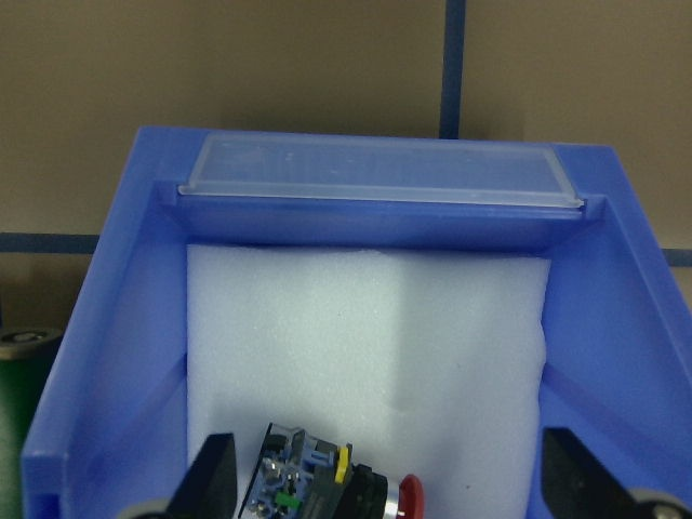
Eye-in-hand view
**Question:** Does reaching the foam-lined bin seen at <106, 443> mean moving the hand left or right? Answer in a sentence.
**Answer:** Measured against the claw, the foam-lined bin seen at <106, 443> lies left.

